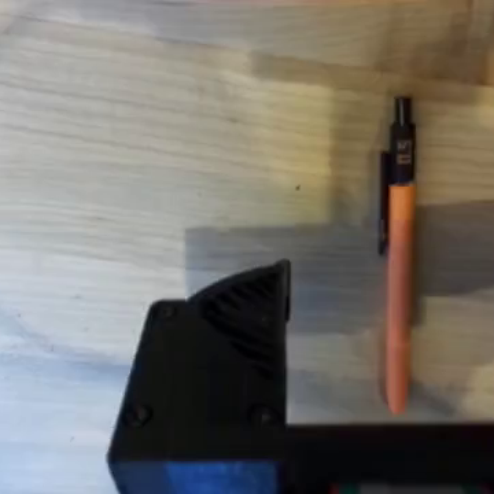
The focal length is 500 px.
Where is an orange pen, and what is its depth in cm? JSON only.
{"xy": [397, 159], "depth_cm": 19.8}
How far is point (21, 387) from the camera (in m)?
0.235
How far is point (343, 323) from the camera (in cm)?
22.9
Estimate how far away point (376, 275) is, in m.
0.223
